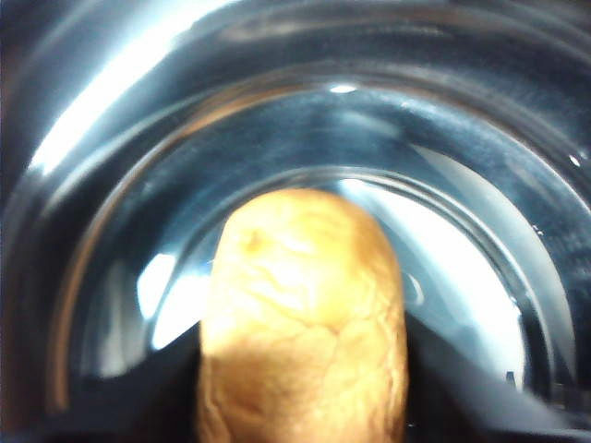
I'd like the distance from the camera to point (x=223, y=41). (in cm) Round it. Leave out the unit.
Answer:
12
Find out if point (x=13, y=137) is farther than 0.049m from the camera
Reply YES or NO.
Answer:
YES
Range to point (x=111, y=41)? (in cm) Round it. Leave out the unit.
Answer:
11
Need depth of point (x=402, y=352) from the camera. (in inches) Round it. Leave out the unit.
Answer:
4
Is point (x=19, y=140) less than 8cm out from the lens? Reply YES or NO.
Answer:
NO
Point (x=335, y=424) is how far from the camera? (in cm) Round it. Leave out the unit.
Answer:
8
